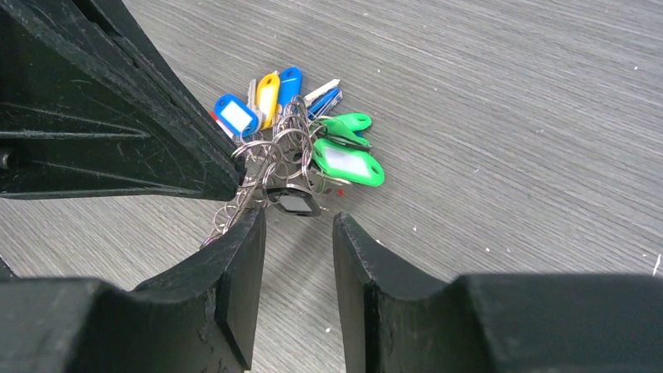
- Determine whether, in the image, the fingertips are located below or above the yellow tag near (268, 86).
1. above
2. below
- 2.
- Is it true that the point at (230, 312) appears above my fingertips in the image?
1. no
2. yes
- 1.
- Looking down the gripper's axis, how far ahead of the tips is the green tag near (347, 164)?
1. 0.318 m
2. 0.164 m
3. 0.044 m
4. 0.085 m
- 3.
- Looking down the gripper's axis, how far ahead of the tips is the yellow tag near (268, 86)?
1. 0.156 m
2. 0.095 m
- 1.
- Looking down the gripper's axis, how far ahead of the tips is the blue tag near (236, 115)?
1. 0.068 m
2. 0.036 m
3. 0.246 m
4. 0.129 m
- 4.
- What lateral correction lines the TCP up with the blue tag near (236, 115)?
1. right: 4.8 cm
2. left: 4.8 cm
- 2.
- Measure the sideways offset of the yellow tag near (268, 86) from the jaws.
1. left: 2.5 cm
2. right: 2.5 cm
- 1.
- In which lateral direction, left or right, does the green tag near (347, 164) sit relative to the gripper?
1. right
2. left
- 1.
